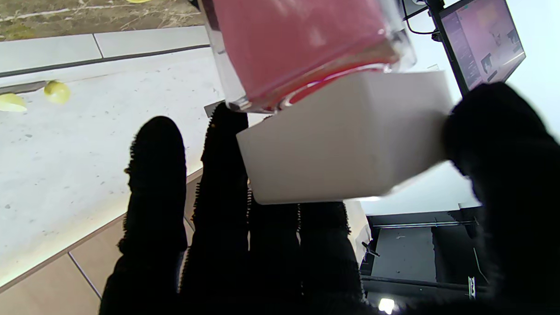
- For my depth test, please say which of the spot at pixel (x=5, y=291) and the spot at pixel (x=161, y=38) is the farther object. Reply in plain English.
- Ranking the spot at pixel (x=5, y=291) and the spot at pixel (x=161, y=38) by depth, the farther comes out as the spot at pixel (x=161, y=38).
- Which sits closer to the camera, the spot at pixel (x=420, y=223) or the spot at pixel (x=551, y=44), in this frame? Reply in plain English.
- Comparing the spot at pixel (x=420, y=223) and the spot at pixel (x=551, y=44), the smaller distance from the camera belongs to the spot at pixel (x=551, y=44).
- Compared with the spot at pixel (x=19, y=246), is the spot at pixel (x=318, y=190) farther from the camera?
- No
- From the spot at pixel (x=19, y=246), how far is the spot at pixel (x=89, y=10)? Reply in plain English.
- The actual distance between the spot at pixel (x=19, y=246) and the spot at pixel (x=89, y=10) is close to 417mm.
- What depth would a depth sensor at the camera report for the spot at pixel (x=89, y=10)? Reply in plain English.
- The distance from the camera to the spot at pixel (x=89, y=10) comes out to 407mm.
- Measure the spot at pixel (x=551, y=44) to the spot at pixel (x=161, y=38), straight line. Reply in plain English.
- Between the spot at pixel (x=551, y=44) and the spot at pixel (x=161, y=38), the distance is 2118mm.
